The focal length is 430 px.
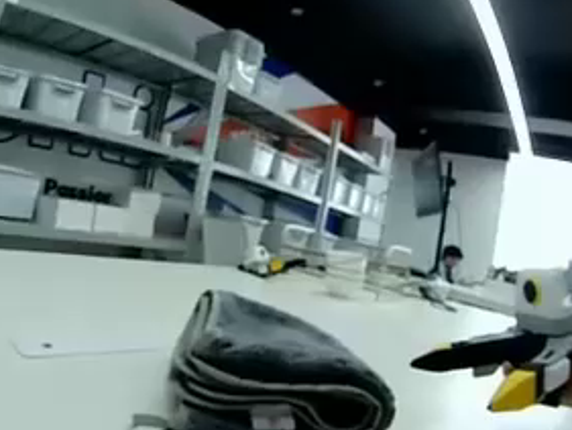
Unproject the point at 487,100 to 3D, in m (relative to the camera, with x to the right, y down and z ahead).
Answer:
(2.716, -1.541, 5.148)

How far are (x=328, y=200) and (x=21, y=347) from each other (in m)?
3.834

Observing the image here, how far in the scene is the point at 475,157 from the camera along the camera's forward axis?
6371 mm

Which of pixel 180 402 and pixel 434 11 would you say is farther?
pixel 434 11

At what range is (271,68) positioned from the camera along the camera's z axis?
14.572ft

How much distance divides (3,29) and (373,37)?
11.110ft

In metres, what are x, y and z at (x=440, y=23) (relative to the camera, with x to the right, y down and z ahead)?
(1.505, -1.776, 3.561)

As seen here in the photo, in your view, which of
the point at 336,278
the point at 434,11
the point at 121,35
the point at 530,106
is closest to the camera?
the point at 336,278

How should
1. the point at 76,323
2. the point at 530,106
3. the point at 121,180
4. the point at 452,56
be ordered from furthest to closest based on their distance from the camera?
1. the point at 530,106
2. the point at 452,56
3. the point at 121,180
4. the point at 76,323

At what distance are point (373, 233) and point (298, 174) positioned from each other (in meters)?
2.143

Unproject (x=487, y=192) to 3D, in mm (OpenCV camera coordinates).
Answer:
(3132, -420, 6148)

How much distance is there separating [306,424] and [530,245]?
6.427 meters

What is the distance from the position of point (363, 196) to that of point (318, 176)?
110.5 centimetres

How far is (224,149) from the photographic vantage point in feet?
11.363

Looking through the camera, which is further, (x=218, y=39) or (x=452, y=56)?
(x=452, y=56)

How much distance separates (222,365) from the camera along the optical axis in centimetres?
28.7

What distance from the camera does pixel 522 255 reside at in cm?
563.9

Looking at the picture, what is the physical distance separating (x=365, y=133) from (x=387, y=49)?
59.57 inches

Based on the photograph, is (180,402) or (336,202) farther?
(336,202)

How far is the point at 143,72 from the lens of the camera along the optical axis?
9.226 ft

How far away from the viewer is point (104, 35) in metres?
2.136

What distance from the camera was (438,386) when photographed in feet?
1.721

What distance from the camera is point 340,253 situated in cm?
125.0
